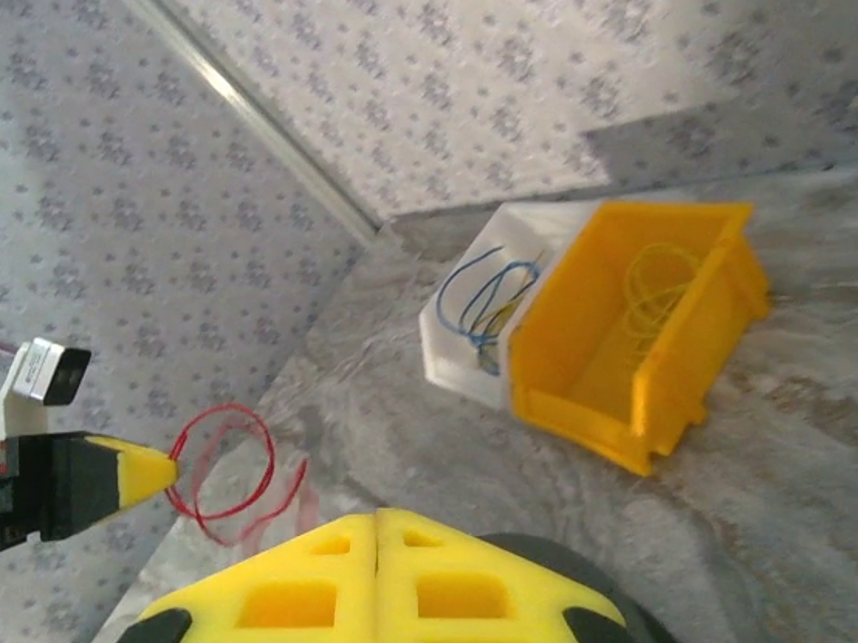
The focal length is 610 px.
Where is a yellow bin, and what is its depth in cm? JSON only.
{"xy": [628, 332], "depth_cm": 48.2}
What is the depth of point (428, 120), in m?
0.71
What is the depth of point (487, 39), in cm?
56.9
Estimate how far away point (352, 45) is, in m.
0.68
